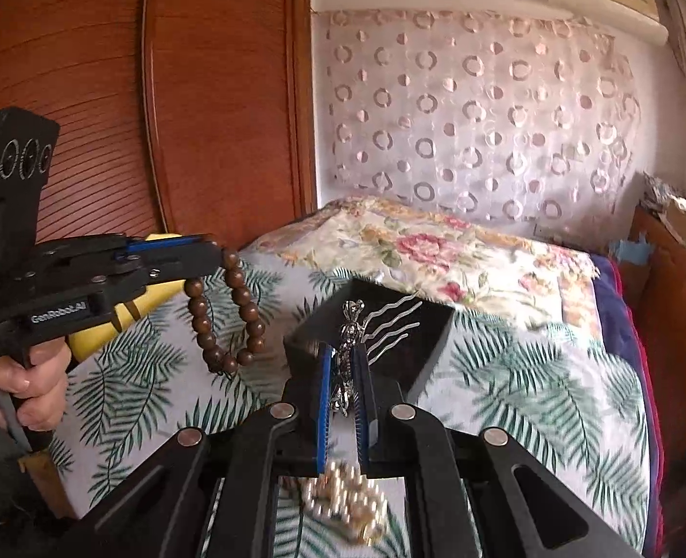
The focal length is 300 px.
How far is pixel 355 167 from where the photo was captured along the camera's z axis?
7.237 ft

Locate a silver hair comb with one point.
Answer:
[350,334]

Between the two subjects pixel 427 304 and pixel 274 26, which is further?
pixel 274 26

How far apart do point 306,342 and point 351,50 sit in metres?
2.267

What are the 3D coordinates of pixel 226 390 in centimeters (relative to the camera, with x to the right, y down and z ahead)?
(-12.2, 11.7, 28.1)

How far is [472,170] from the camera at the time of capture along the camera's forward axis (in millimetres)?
1796

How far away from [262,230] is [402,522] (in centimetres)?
125.2

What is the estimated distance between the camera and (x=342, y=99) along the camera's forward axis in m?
1.967

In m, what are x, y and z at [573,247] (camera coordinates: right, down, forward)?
(1.615, -0.222, 1.623)

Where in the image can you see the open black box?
(436, 335)

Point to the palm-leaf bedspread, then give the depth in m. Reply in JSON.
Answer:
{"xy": [536, 388], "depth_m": 0.259}

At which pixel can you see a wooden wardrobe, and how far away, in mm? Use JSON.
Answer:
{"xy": [174, 122], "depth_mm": 744}

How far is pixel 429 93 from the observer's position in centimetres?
166.3

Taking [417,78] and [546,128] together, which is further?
[417,78]

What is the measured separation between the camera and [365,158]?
7.006ft

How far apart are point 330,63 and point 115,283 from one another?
2.404 meters

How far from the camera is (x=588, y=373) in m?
0.257

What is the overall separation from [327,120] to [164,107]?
1649 millimetres

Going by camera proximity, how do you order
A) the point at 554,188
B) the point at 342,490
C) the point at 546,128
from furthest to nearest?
1. the point at 554,188
2. the point at 546,128
3. the point at 342,490

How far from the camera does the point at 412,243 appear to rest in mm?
1185

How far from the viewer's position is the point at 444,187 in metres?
1.950
